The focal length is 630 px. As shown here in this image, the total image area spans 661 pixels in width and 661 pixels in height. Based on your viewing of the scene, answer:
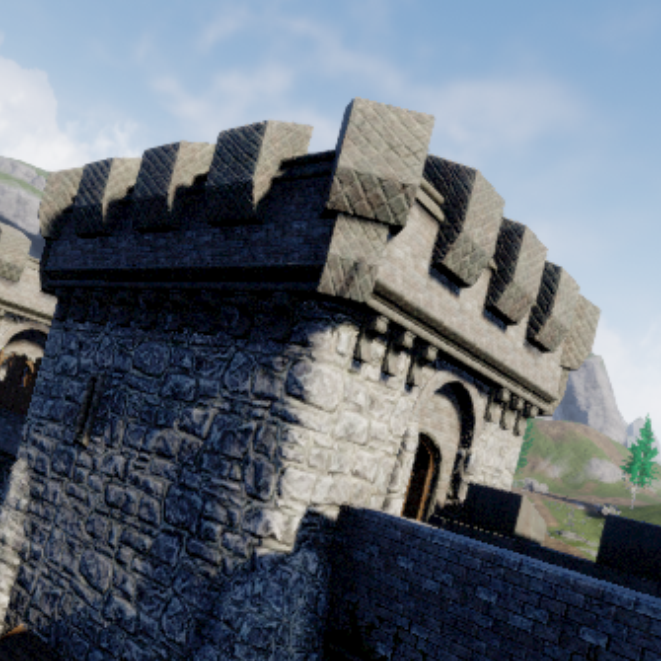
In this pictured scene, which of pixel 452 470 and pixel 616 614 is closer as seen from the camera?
pixel 616 614

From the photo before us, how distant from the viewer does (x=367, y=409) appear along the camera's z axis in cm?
1237

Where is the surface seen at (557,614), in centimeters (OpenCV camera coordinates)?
(300, 384, 877)

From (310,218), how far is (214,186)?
2341 millimetres

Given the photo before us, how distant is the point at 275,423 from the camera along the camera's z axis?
37.2 ft

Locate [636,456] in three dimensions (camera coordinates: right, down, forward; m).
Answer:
(33.71, 14.71, 77.71)

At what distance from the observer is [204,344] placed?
1303 centimetres

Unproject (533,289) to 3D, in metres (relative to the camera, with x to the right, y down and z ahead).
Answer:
(4.36, -0.82, 15.37)

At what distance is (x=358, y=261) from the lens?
1101 cm

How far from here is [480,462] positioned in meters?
16.7

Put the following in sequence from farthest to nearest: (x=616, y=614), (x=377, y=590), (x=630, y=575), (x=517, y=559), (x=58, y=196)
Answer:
(x=58, y=196), (x=630, y=575), (x=377, y=590), (x=517, y=559), (x=616, y=614)

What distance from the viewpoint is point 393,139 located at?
1108cm

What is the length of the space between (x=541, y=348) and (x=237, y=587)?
1025 cm

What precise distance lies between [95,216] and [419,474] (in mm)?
10104

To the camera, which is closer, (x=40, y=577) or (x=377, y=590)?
(x=377, y=590)

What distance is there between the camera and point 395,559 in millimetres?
10705

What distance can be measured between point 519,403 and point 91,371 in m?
10.9

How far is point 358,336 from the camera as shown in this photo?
39.0 feet

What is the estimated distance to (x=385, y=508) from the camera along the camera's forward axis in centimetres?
1307

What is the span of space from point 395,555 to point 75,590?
299 inches

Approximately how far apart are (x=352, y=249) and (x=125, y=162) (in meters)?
7.57

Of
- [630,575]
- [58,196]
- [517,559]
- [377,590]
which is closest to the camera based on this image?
[517,559]
